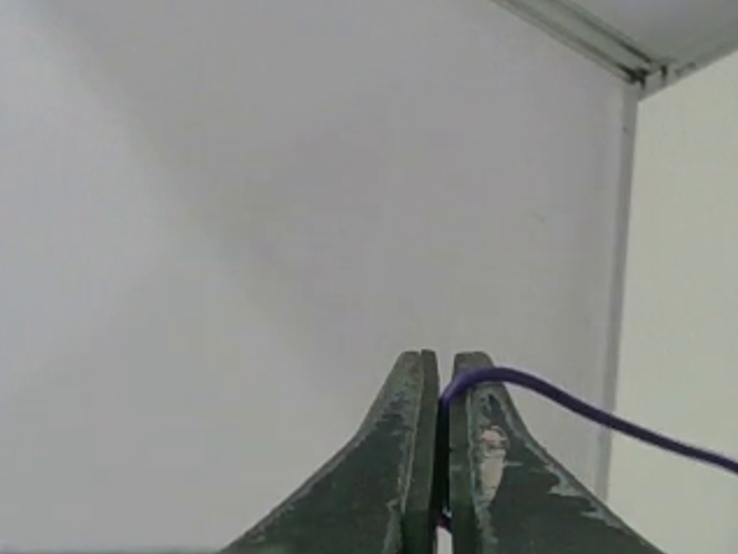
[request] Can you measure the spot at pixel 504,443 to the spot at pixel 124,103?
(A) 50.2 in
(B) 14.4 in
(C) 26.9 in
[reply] (C)
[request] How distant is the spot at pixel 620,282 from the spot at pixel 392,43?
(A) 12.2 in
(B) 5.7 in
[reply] (A)
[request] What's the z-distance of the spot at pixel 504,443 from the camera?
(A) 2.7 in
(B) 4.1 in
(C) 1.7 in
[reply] (B)
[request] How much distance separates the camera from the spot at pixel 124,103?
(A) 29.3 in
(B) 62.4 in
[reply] (A)
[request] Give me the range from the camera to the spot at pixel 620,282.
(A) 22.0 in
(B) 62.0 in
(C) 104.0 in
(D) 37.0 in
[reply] (D)
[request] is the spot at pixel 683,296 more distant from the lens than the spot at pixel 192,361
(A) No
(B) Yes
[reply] (B)
